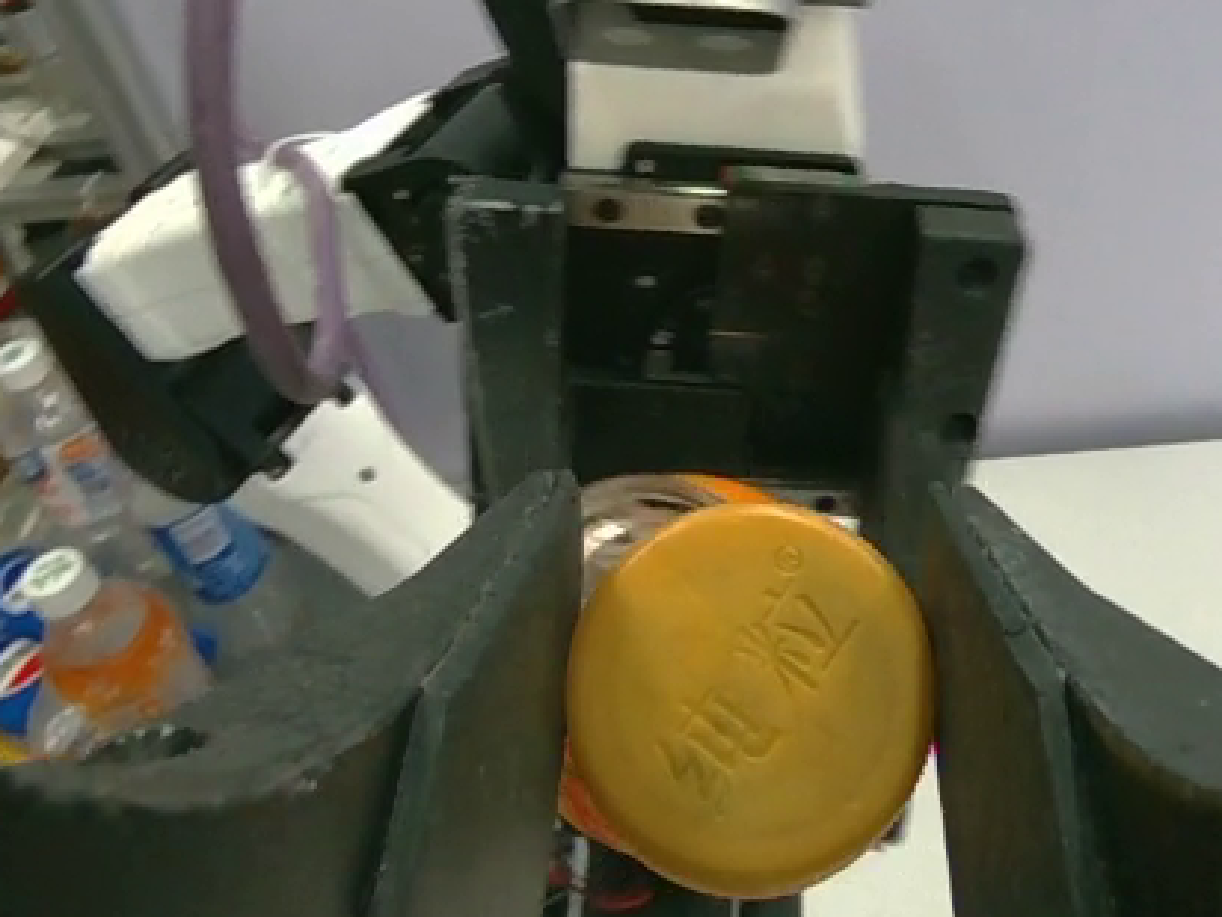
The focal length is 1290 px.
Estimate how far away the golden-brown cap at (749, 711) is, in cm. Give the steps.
Real size ≈ 3.8 cm
Edges: (740, 897), (760, 505)
Apparent size = √((760 - 740)² + (897 - 505)²) = 393 px
Distance from the camera = focal length × real size / apparent size = 1290 × 3.8 / 393 = 12.5 cm
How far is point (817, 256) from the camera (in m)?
0.263
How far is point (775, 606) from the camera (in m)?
0.131
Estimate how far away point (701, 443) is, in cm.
28.9
